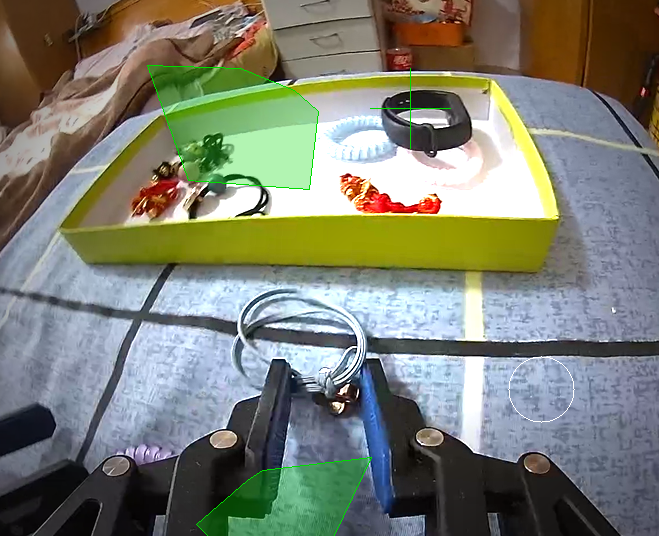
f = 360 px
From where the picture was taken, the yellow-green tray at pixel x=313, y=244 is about 14.8 cm away.
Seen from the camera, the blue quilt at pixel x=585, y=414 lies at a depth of 9.4 cm.
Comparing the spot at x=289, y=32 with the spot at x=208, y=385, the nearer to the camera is the spot at x=208, y=385.
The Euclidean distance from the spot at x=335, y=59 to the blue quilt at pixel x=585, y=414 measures 133.6 cm.
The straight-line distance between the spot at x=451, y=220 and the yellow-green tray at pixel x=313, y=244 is 5.7 cm.
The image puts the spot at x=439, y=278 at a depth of 14.5 cm.
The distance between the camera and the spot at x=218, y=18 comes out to 118.2 cm.
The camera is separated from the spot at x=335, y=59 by 115.0 cm.
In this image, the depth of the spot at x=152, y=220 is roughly 21.4 cm.
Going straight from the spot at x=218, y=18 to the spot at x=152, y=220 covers 145.5 cm.
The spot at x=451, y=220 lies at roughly 12.4 cm from the camera.
